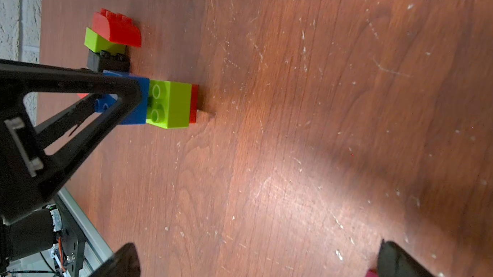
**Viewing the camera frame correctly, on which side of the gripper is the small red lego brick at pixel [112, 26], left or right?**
left

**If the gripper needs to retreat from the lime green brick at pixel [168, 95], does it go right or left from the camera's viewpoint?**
right

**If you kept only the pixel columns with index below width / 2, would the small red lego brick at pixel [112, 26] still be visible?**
yes

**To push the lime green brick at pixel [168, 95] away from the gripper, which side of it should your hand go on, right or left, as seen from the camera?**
right

